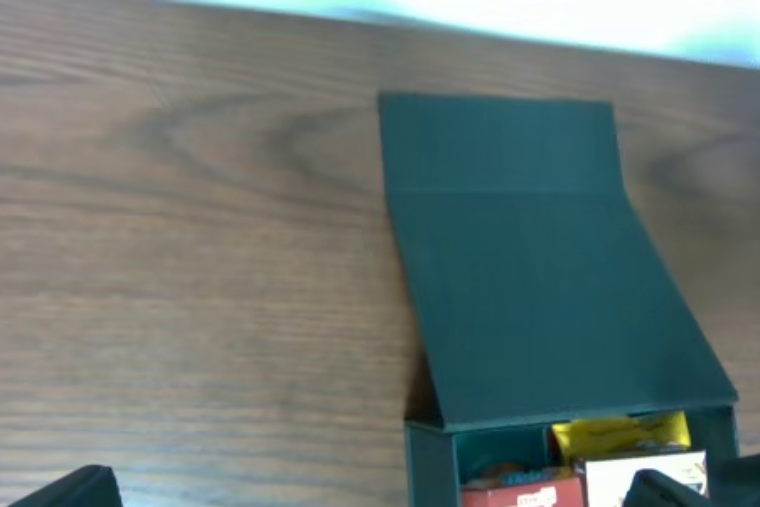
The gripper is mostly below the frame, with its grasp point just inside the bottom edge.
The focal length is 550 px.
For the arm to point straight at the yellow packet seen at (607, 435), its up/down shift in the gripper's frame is 15.8 cm down.
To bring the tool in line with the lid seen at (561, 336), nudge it right.
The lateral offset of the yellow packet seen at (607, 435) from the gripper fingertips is 15.5 cm to the right.
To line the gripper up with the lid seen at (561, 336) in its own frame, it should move 12.6 cm to the right and 10.1 cm down.
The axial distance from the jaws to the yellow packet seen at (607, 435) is 20.7 cm.
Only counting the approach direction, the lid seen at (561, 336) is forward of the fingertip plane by 23.5 cm.
